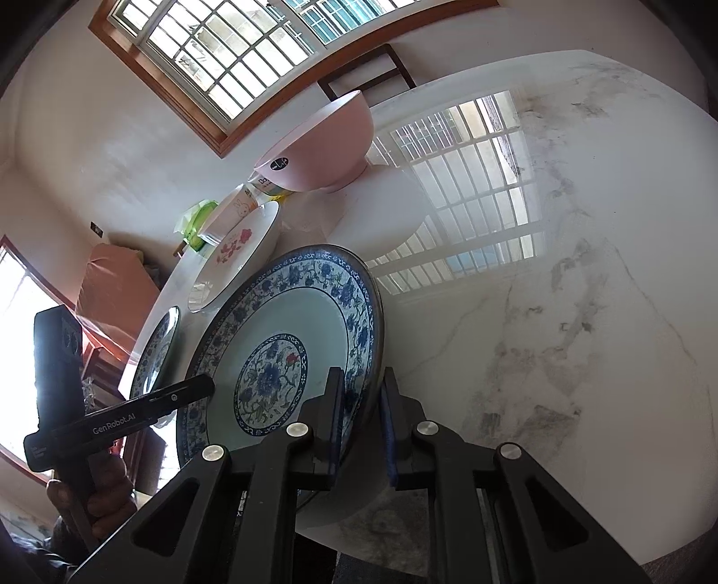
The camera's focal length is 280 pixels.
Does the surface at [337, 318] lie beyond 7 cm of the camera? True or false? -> true
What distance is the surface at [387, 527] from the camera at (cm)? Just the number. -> 8.6
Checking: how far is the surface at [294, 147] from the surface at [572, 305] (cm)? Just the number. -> 24.0
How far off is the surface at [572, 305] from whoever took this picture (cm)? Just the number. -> 9.4
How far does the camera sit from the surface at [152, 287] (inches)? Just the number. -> 74.7
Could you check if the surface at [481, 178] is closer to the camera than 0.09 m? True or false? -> false
